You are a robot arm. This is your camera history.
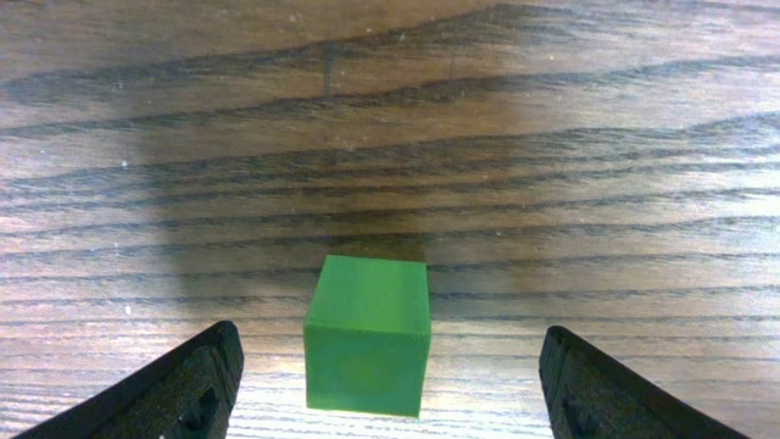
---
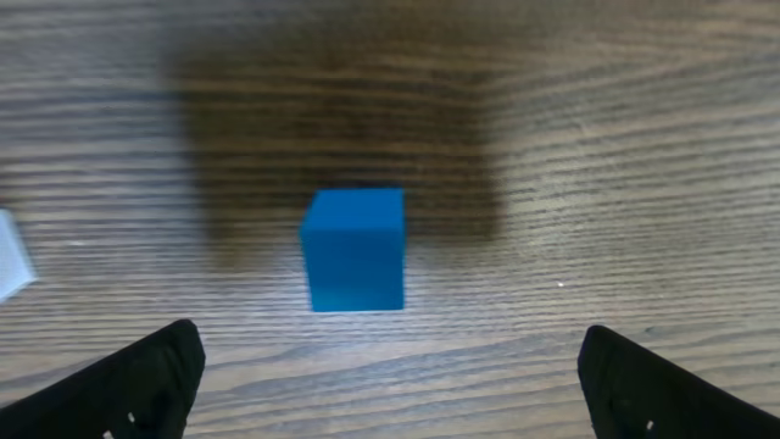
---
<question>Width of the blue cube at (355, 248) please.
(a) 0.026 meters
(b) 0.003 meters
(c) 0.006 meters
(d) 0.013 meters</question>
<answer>a</answer>
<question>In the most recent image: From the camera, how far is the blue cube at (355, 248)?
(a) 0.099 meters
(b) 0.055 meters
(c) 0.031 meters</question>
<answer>a</answer>
